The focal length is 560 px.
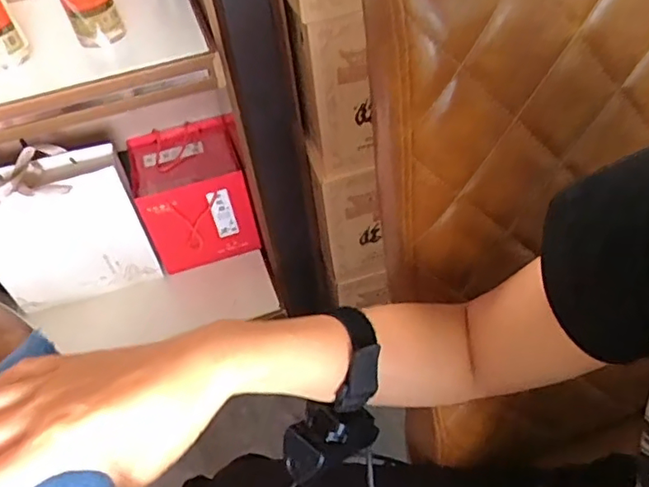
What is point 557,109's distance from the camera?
1.314 feet

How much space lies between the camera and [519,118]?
391mm

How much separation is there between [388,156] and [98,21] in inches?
22.66

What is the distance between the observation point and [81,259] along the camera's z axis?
3.685ft

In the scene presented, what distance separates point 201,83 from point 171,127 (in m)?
0.46

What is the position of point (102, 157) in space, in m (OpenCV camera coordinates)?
(-0.419, -0.163, 1.076)

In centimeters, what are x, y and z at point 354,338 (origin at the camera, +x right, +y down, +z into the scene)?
(1.9, 6.0, 35.3)

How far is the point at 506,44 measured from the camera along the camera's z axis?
0.36 metres

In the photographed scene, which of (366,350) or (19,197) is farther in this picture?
(19,197)

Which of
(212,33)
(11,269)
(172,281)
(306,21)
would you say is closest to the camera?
(306,21)

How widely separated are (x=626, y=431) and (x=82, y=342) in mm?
1026

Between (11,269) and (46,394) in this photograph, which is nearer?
(46,394)

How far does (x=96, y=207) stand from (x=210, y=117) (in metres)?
0.33

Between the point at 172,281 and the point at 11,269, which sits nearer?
the point at 11,269

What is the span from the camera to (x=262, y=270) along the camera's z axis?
4.088ft

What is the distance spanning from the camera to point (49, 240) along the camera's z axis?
1.07 meters

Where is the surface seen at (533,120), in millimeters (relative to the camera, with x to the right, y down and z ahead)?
(149, -88, 395)

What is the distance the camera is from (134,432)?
292 mm

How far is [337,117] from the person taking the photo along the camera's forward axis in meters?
0.87

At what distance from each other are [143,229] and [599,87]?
910 mm

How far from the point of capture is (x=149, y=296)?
1215 mm

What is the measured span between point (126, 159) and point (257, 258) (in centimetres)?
34.7

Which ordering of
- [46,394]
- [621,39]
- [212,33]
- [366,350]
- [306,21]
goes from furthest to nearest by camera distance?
[212,33], [306,21], [621,39], [366,350], [46,394]
